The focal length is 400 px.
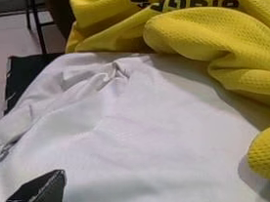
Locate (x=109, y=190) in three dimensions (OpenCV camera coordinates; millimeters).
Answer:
(-8, 29, 129)

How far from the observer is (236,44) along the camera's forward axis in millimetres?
172

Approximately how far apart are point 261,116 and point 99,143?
0.218 ft

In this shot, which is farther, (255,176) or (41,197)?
(255,176)

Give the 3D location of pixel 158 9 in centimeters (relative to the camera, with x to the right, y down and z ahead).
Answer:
(1.3, -4.9, 21.9)

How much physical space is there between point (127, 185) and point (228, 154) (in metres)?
0.039

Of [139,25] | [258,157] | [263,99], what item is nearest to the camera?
[258,157]

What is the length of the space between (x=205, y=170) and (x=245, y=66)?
0.187 ft

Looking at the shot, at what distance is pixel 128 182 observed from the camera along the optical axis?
0.431 ft

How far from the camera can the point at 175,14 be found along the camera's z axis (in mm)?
197

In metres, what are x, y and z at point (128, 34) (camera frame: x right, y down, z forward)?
(-0.004, -0.039, 0.237)

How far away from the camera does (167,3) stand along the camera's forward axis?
21.5cm

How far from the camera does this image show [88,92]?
7.73 inches

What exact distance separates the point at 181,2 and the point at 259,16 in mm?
40

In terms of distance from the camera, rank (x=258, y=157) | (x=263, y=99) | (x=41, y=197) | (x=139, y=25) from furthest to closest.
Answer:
(x=139, y=25)
(x=263, y=99)
(x=258, y=157)
(x=41, y=197)

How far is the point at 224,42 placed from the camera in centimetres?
17.2

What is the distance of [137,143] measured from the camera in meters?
0.151

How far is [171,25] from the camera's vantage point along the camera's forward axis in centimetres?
18.7

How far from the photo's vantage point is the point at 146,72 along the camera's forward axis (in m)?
0.189

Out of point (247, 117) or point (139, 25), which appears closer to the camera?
point (247, 117)

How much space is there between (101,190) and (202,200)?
33 millimetres

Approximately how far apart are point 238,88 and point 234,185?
5.2 centimetres

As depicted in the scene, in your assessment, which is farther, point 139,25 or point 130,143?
point 139,25
